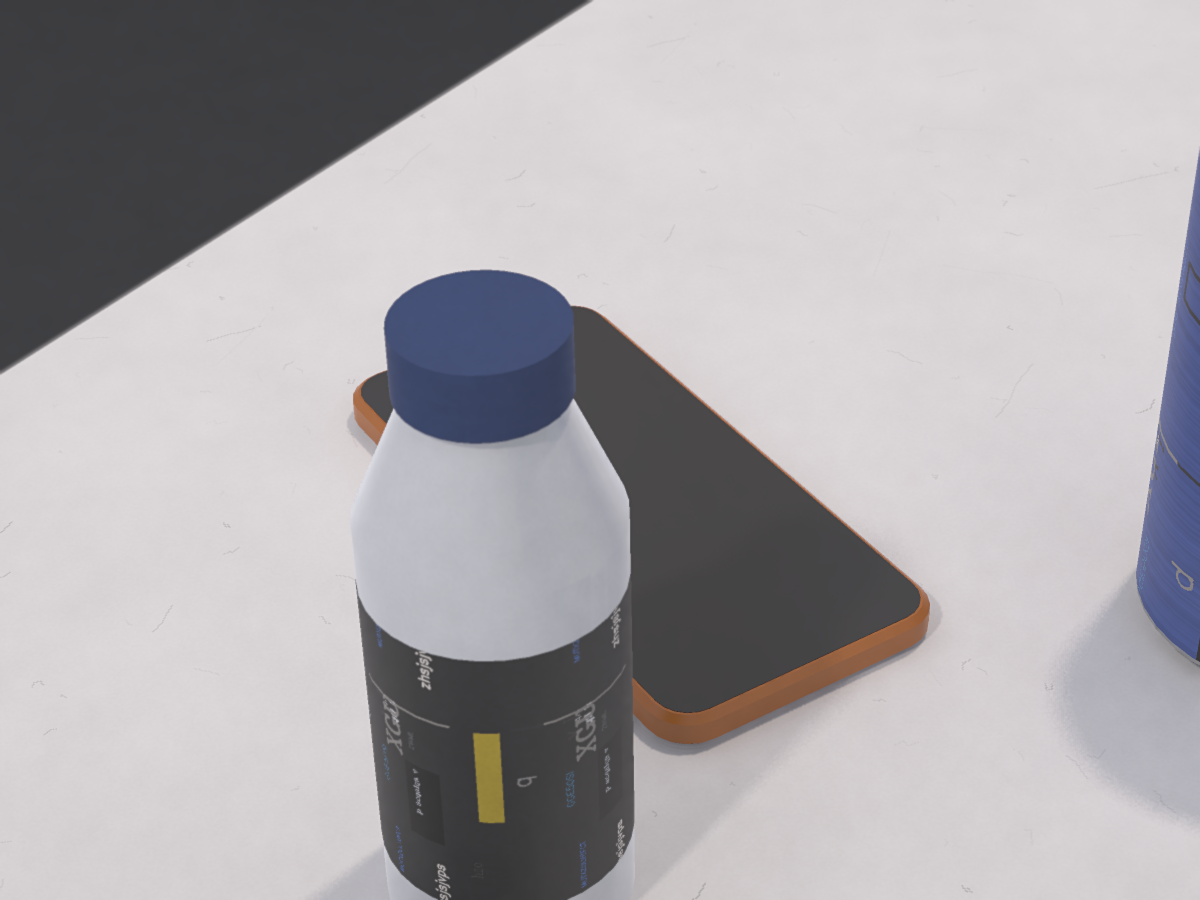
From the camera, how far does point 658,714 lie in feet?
1.574

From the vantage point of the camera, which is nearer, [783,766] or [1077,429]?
[783,766]

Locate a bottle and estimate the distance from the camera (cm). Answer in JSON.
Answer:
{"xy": [495, 606], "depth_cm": 38.5}

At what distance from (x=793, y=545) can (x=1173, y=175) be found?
20.2cm

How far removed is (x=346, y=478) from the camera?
21.84 inches

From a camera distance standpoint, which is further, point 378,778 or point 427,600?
point 378,778

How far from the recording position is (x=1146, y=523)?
0.502 metres

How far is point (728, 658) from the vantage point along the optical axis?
49.1cm

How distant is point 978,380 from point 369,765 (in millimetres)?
188

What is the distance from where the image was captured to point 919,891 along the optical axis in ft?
1.478

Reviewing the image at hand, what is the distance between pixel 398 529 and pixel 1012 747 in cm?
15.5

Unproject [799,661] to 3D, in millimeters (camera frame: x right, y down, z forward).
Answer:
(41, 43, 490)

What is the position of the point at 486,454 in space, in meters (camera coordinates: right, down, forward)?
(-0.018, 0.001, 0.379)

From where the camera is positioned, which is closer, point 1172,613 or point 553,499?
point 553,499

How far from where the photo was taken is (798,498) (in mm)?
532

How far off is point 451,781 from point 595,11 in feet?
1.254

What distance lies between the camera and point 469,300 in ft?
1.263

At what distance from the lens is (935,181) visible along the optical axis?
656mm
